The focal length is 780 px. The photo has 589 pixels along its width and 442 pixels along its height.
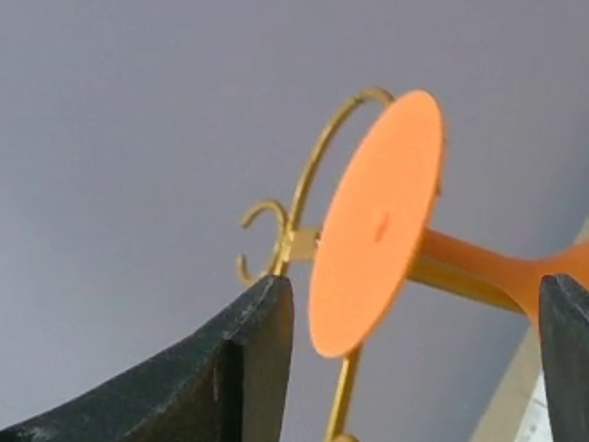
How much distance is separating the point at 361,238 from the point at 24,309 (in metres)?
0.421

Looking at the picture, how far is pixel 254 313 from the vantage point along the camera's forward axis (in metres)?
0.122

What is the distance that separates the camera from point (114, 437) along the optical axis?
0.076 m

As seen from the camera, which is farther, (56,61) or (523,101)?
(523,101)

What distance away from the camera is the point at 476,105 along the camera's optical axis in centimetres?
60.5

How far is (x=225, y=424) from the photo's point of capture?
0.100 meters

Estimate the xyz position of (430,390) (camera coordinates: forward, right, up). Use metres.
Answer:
(0.683, 0.121, -0.150)

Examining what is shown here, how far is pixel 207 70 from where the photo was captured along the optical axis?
0.551 metres

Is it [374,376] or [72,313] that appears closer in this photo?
[72,313]

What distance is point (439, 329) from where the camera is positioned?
66.5 cm

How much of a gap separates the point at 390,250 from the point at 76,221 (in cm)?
41.0

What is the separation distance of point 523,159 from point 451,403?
230mm

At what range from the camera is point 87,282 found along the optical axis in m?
0.581

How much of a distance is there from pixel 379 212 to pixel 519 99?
1.472ft

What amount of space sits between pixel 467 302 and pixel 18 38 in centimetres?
39.6

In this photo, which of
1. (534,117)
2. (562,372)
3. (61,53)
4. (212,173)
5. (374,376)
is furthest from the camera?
(374,376)

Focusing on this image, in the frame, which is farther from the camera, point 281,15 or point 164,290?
point 164,290

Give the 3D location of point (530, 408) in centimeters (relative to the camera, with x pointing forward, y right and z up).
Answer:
(56.3, 17.6, -14.0)

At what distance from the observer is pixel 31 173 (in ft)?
1.798

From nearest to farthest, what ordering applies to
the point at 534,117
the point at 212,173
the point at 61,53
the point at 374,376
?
the point at 61,53 < the point at 212,173 < the point at 534,117 < the point at 374,376

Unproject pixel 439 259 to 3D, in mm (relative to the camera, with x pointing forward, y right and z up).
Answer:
(211, 40, -11)

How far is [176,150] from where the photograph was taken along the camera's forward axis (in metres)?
0.565

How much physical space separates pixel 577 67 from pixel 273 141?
25.8 cm
